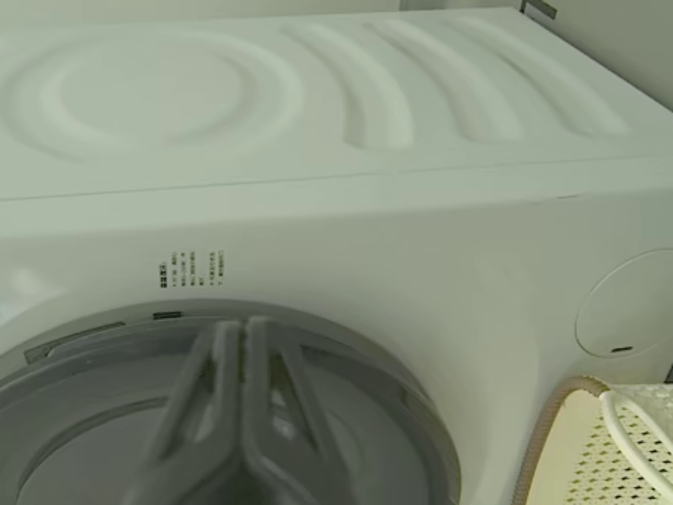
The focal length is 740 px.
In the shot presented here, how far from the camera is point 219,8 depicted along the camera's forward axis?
1.00 meters

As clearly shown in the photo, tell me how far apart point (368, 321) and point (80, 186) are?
22.6 cm

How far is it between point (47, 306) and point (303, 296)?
0.571 feet

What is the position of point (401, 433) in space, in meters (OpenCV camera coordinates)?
(0.047, 0.137, 0.572)

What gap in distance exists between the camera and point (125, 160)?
521 millimetres

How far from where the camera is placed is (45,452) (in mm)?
563

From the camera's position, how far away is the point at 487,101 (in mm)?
655

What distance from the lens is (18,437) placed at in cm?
52.3

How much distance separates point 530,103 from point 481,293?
20.1cm

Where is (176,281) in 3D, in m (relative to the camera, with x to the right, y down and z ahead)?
(-0.107, 0.019, 0.487)

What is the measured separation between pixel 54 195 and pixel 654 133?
0.47 meters

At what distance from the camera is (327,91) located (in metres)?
0.65

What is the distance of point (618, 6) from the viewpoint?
2.484ft

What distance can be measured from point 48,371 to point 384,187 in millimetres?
259

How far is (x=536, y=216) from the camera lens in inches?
20.91

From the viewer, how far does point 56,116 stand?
1.839 ft

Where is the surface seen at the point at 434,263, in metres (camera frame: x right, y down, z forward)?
(0.067, 0.007, 0.531)

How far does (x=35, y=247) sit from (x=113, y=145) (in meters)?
0.12
